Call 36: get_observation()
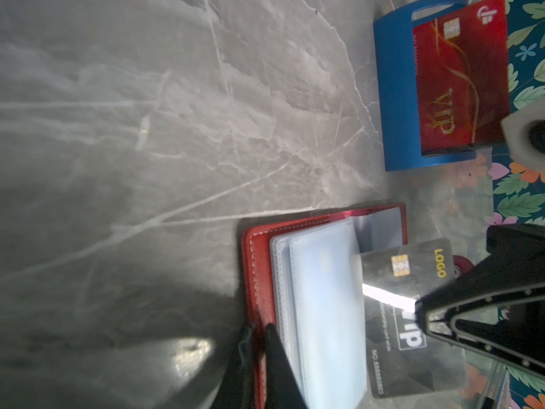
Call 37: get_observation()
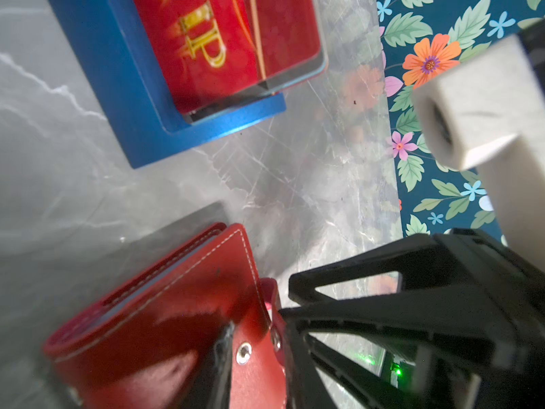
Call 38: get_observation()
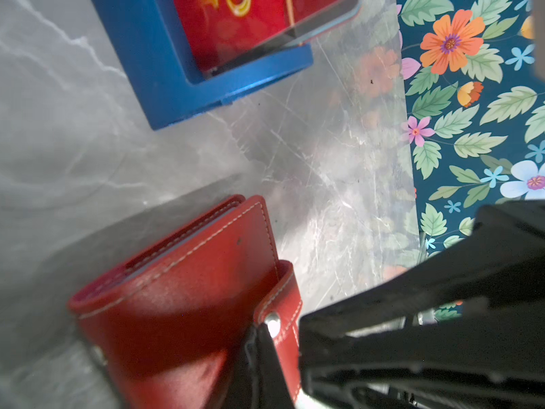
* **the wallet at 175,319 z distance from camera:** 6.8 centimeters
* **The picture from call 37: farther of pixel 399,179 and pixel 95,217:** Pixel 399,179
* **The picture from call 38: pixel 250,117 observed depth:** 11.9 centimeters
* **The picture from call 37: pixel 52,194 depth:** 6.5 centimeters
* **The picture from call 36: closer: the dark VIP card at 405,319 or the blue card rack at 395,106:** The dark VIP card
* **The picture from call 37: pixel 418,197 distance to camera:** 53.1 centimeters
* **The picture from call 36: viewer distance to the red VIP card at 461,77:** 16.1 centimeters
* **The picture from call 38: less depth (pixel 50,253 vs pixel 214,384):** Pixel 50,253
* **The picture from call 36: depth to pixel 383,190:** 17.4 centimeters
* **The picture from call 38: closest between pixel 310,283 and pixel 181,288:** Pixel 181,288
